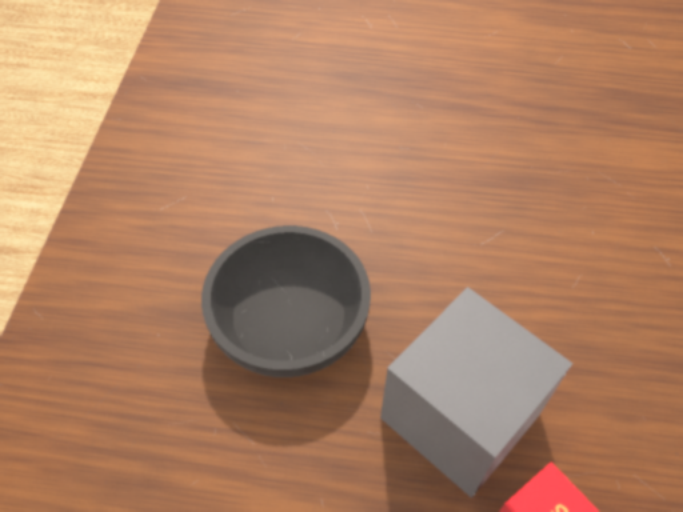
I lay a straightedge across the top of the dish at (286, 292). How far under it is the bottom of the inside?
1.9 cm
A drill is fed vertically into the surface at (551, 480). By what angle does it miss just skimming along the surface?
90°
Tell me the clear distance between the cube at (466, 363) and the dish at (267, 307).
2.6 cm
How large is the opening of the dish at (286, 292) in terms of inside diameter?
6.6 cm
